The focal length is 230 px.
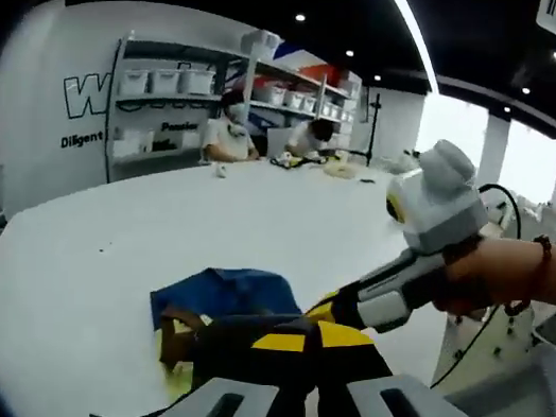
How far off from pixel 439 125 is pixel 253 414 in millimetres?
5944

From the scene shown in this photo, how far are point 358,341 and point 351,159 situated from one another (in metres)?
2.305

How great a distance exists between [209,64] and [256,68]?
648 millimetres

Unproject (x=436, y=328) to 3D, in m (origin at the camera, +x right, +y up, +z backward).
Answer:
(0.251, -0.193, -0.257)

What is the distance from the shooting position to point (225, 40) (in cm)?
241.3

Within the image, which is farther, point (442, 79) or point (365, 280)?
point (442, 79)

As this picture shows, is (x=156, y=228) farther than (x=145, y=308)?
Yes

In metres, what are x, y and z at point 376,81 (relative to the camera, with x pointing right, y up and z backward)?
(2.440, 3.415, -4.825)

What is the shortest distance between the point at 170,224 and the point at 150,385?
1.355 feet

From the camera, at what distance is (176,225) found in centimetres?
52.1

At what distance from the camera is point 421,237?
12.4 centimetres

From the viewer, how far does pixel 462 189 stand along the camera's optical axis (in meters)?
0.114

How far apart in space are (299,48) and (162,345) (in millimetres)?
4461

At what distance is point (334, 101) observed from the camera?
4213 mm

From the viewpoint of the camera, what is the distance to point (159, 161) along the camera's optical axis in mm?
2251

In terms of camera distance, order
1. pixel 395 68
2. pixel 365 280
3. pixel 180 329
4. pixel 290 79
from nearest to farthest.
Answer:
pixel 365 280
pixel 180 329
pixel 290 79
pixel 395 68

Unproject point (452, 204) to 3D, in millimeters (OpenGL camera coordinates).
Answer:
(115, 5, -117)

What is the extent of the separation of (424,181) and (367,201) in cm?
78.7

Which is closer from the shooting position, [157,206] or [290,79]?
[157,206]

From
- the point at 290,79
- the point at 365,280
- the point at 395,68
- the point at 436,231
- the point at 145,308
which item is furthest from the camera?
the point at 395,68

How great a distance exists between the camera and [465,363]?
808 millimetres

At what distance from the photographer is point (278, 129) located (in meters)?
2.550

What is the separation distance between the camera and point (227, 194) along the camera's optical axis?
0.763 meters
